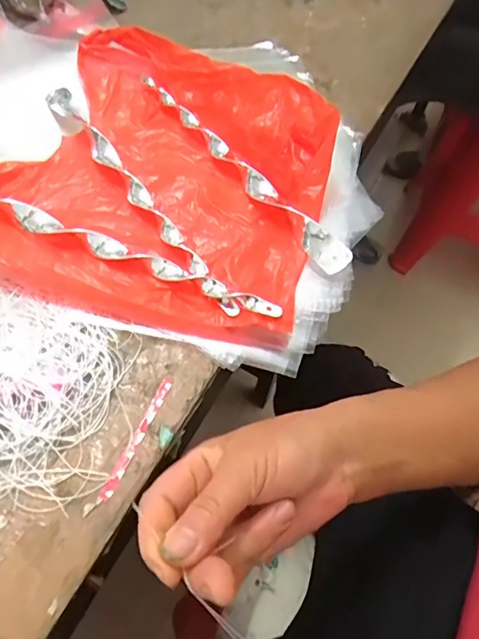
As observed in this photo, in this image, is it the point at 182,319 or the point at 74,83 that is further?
the point at 74,83

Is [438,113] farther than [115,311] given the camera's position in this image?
Yes

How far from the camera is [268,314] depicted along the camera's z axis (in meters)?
0.346

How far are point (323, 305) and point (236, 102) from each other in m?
0.225

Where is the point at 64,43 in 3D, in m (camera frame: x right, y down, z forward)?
(-0.166, -0.262, 0.468)

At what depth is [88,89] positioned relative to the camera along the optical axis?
0.478 m

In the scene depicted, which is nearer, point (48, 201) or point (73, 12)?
point (48, 201)

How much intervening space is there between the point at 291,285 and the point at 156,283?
0.099 m

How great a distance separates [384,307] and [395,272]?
0.190 metres

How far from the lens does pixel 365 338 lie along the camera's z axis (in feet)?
5.799

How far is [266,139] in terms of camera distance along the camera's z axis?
16.06 inches

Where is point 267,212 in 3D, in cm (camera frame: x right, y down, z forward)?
(2.3, -8.7, 40.2)

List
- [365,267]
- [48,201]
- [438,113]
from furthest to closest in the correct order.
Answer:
[438,113] > [365,267] > [48,201]

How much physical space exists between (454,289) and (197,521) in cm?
143.3

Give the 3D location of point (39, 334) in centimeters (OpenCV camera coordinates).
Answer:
(-13.7, 1.0, 33.7)

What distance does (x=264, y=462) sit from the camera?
24.7 cm

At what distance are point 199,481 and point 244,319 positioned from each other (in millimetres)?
122

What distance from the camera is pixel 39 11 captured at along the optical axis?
54.8cm

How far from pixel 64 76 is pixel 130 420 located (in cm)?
35.2

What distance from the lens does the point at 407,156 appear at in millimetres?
1681

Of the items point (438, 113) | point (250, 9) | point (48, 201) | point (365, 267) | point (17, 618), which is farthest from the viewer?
point (438, 113)

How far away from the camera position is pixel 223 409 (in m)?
0.721

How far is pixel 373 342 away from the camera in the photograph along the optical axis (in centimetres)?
177.4
